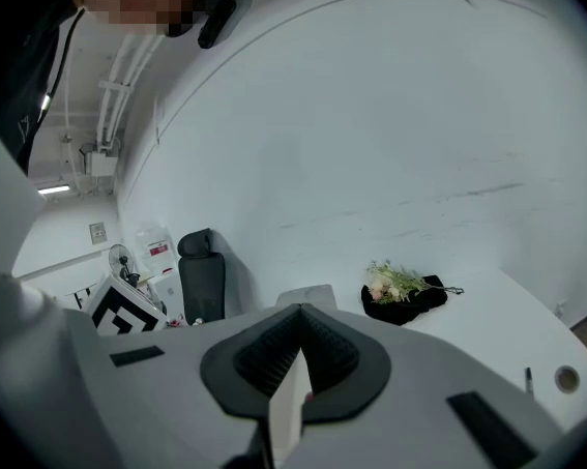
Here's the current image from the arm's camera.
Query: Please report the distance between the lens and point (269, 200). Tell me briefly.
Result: Point (269, 200) lies at roughly 27.9in from the camera.
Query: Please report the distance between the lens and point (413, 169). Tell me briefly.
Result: Point (413, 169) lies at roughly 16.8in from the camera.
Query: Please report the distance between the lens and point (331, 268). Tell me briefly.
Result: Point (331, 268) lies at roughly 25.2in from the camera.
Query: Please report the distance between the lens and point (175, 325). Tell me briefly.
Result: Point (175, 325) lies at roughly 41.0in from the camera.
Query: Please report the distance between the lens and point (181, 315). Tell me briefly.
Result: Point (181, 315) lies at roughly 45.9in from the camera.
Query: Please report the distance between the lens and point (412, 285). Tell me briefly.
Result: Point (412, 285) lies at roughly 17.0in from the camera.
